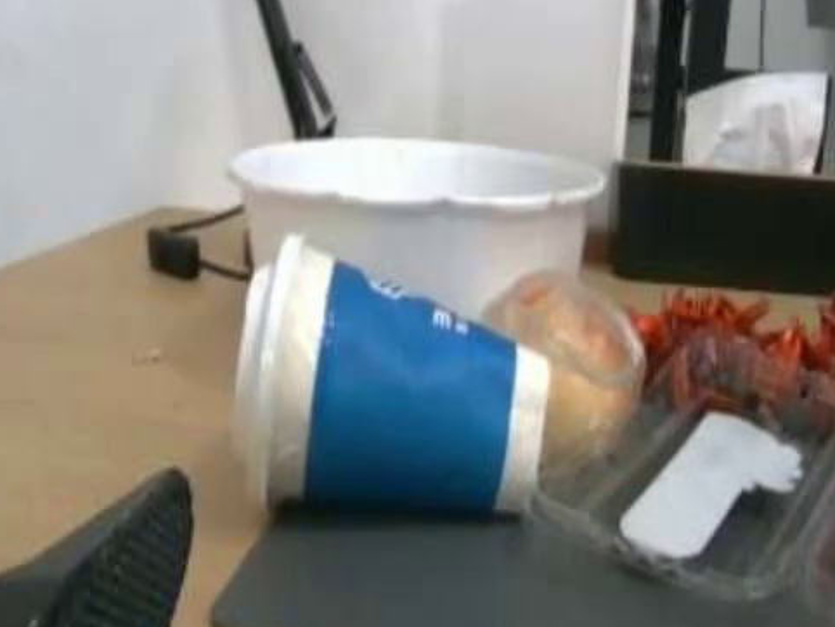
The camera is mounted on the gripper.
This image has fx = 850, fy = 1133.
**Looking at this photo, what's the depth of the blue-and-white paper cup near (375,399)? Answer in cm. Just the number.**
32

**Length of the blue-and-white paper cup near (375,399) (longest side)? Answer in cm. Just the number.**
12

